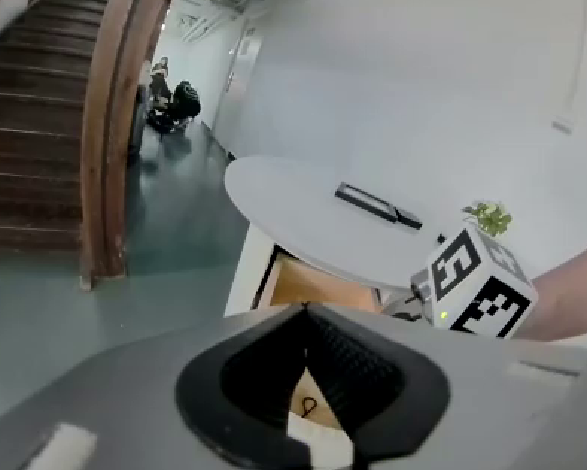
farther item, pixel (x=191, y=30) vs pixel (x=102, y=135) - Pixel (x=191, y=30)
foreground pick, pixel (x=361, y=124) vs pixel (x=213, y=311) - Pixel (x=213, y=311)
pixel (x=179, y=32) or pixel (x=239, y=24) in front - Pixel (x=239, y=24)
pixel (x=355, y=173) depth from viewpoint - 1.3 meters
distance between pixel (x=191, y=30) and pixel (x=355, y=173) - 5.1 meters
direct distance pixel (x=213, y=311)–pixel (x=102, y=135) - 0.9 meters
